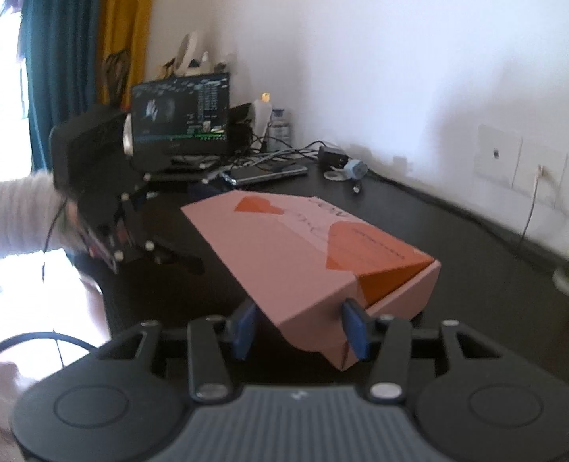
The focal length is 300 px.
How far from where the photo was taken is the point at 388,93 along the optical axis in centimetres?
54.0

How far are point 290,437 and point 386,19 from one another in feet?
2.217

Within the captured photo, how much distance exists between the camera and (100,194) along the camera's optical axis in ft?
0.730

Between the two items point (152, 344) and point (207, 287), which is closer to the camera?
point (152, 344)

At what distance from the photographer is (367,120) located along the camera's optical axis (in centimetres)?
61.1

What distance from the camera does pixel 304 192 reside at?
51.2cm

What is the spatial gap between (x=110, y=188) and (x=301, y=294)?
20.3 centimetres

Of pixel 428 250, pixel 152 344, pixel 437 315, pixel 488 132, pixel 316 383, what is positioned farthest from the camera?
pixel 488 132

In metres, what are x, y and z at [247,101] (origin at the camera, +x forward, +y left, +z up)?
(0.994, 0.138, 0.470)

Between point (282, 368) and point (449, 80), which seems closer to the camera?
point (282, 368)

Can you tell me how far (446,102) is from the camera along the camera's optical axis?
0.442 meters

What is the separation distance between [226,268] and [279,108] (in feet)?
2.226

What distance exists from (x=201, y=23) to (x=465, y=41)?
1137 mm

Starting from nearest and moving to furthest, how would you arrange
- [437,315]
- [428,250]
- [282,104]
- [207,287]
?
[437,315] → [207,287] → [428,250] → [282,104]

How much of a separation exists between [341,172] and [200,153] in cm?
43.4

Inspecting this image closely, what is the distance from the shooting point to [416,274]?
0.642 ft

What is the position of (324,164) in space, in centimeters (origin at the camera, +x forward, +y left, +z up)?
(64.9, -9.0, 15.0)

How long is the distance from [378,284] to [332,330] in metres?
0.044

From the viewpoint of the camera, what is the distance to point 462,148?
44.4 cm

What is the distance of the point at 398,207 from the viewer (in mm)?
457

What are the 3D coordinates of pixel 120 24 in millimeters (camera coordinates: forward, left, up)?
(1085, 883, 1096)

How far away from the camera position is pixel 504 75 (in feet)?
1.080

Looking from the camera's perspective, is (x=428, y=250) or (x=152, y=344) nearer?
(x=152, y=344)
